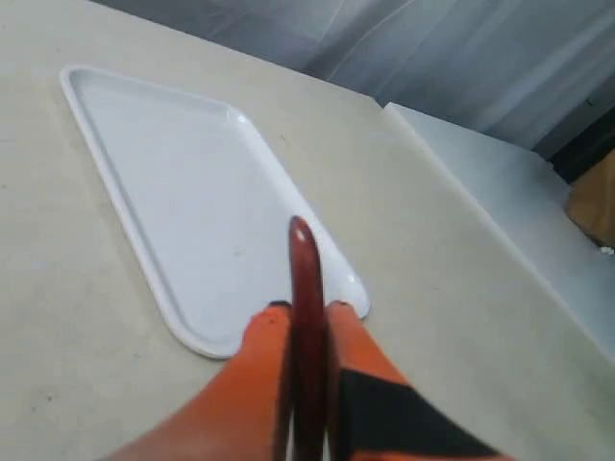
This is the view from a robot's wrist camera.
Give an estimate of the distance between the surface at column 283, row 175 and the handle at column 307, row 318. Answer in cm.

Just about 35.2cm.

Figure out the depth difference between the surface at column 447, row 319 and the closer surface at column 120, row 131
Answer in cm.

Close to 12.0cm.

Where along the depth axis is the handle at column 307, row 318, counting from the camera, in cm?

Maybe 10.1cm.

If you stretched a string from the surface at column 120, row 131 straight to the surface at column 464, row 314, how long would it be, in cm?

Estimated: 38.4cm.

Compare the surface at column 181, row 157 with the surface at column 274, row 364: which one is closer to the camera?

The surface at column 274, row 364 is nearer.

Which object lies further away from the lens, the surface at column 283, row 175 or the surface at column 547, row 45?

The surface at column 547, row 45.

